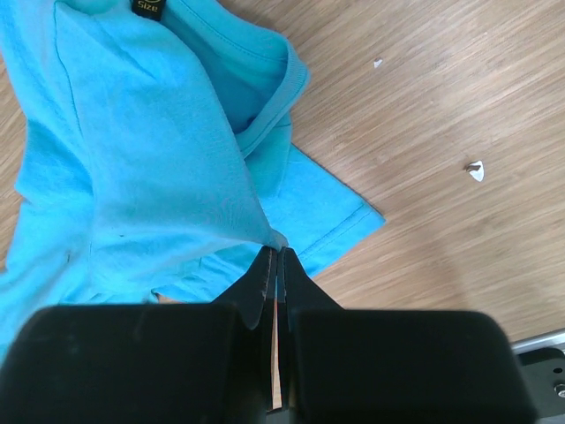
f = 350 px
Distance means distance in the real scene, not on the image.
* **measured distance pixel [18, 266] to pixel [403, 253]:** 31.9cm
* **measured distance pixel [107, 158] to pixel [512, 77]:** 23.4cm
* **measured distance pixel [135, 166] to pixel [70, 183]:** 7.6cm
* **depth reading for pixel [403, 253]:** 24.6cm
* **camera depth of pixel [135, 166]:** 20.3cm
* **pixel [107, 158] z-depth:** 20.8cm
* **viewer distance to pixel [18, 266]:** 29.5cm
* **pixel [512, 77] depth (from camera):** 18.4cm
